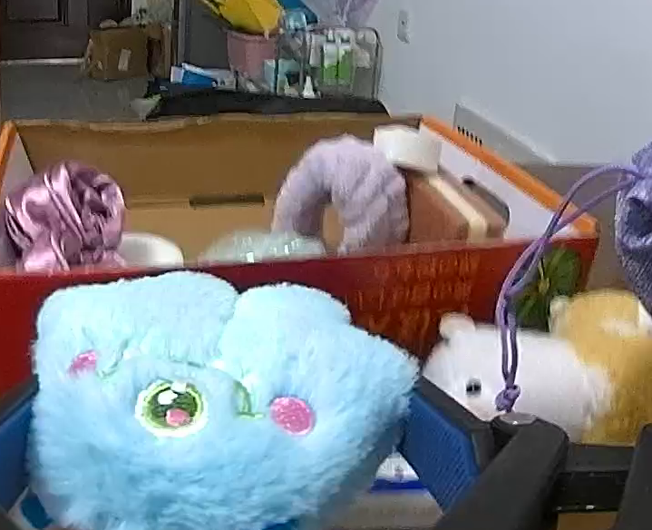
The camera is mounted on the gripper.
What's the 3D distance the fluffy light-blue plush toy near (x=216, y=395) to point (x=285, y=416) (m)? 0.014 meters
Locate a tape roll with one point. (x=406, y=150)
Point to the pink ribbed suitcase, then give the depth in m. pink ribbed suitcase not visible
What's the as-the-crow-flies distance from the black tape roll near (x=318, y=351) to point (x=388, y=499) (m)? no black tape roll visible
